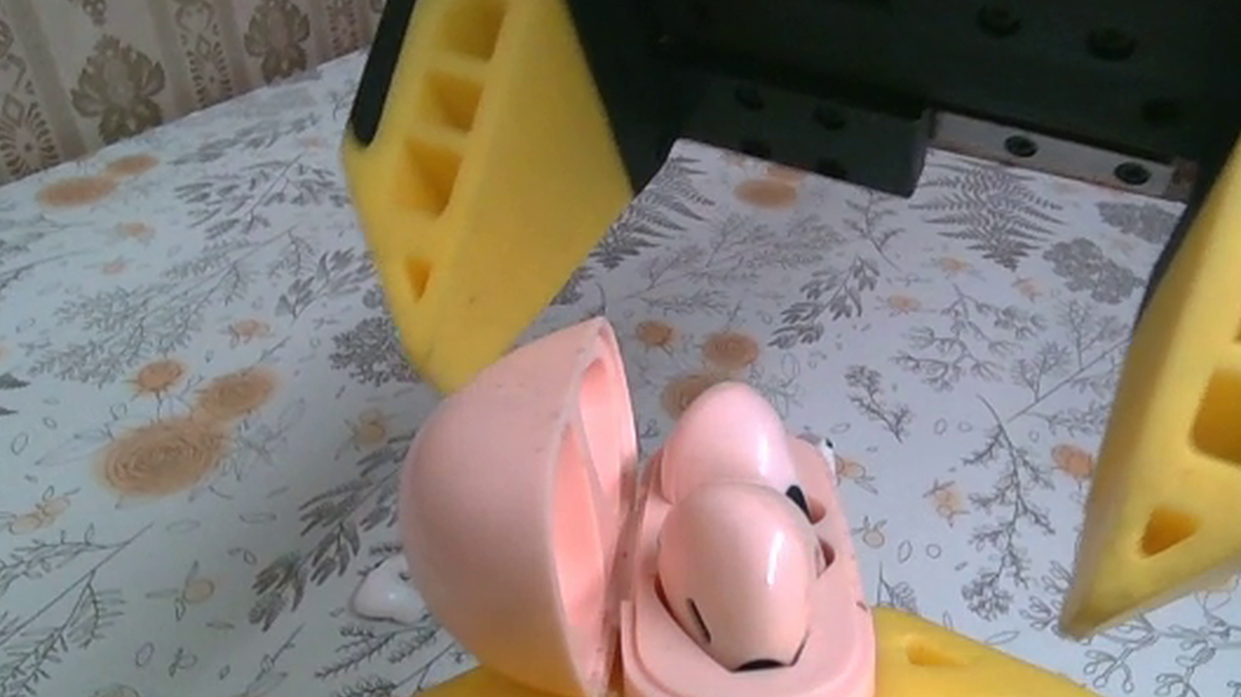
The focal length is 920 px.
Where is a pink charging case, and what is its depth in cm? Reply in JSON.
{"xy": [529, 519], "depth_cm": 6.3}
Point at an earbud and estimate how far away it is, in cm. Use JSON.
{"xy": [737, 550], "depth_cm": 6.9}
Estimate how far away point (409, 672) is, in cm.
28.7
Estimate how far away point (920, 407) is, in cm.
41.6
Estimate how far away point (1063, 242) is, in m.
0.561
